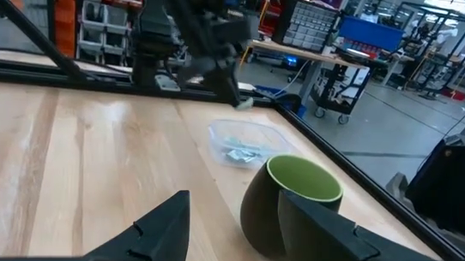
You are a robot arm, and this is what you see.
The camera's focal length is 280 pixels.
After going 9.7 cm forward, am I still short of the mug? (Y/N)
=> Y
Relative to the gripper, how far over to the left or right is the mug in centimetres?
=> 8.9 cm to the right
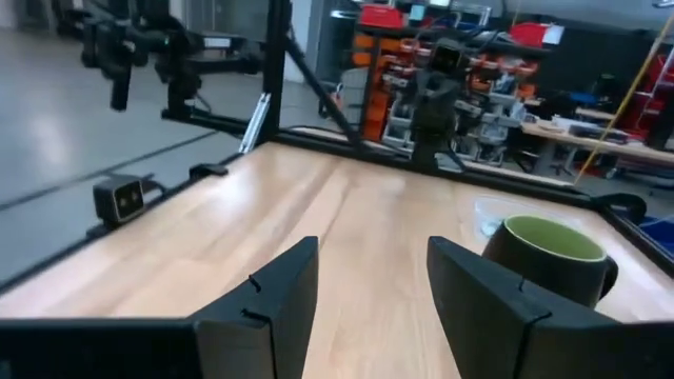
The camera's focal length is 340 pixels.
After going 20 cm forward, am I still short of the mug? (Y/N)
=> N
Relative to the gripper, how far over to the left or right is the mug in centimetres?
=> 18.2 cm to the right
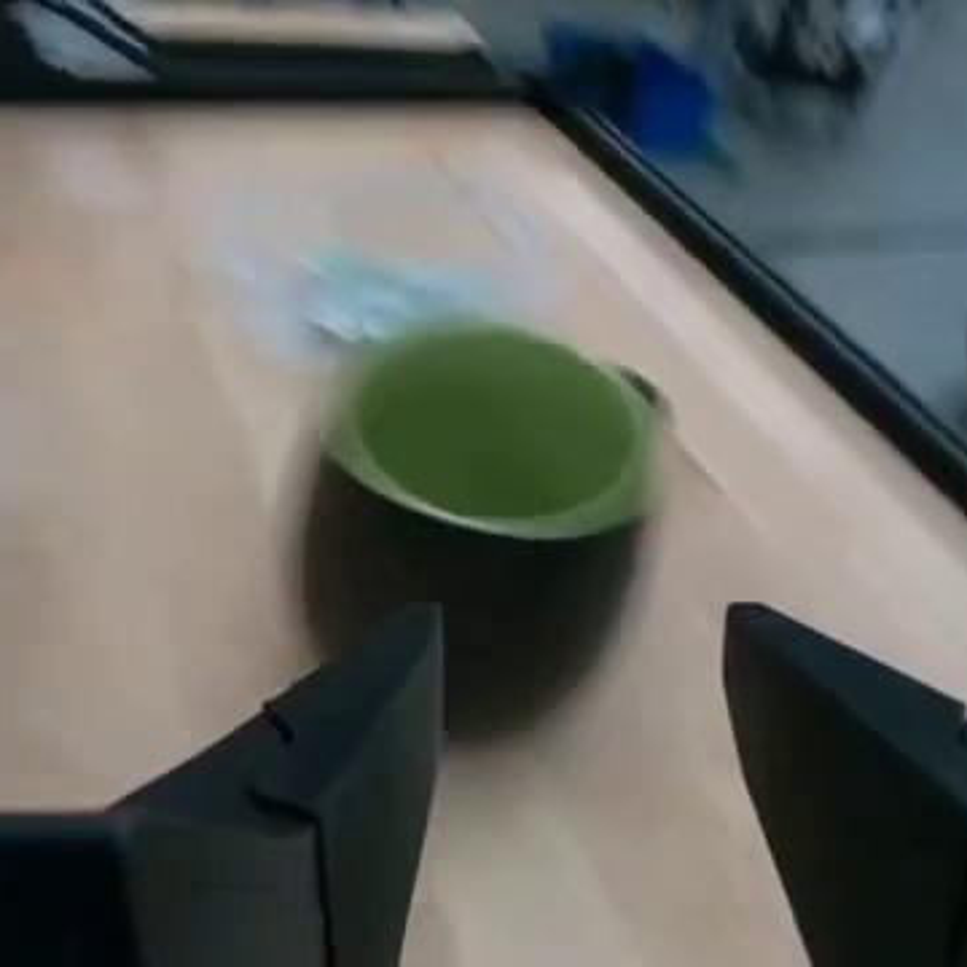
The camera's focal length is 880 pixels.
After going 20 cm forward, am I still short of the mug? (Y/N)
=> N
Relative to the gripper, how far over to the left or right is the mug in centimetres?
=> 1.4 cm to the left
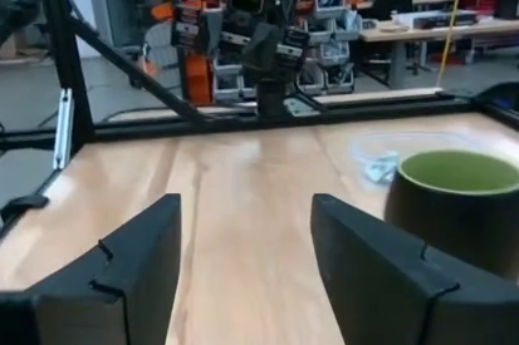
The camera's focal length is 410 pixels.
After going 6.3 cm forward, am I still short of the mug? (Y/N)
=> Y
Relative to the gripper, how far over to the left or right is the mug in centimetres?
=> 16.6 cm to the right
